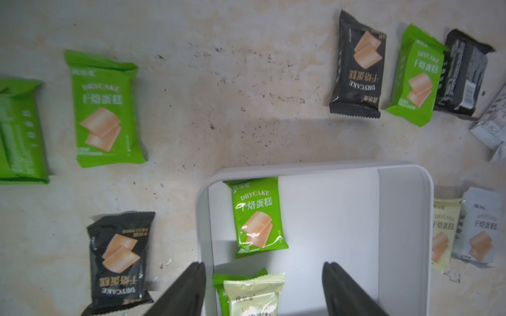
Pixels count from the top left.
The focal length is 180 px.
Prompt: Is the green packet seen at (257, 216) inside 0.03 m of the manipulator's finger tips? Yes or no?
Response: No.

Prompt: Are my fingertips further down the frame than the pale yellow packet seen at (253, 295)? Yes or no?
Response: No.

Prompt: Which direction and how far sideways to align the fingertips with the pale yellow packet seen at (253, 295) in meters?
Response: 0.002 m left, approximately.

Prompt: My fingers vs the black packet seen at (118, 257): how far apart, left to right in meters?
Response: Just about 0.121 m left.

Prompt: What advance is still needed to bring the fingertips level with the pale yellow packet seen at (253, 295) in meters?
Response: 0.022 m ahead.

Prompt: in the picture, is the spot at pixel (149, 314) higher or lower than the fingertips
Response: The spot at pixel (149, 314) is lower in the picture.

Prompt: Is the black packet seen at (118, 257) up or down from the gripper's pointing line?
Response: It's down in the gripper's frame.

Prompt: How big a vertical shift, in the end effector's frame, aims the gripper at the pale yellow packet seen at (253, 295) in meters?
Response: Offset is 0.071 m down.

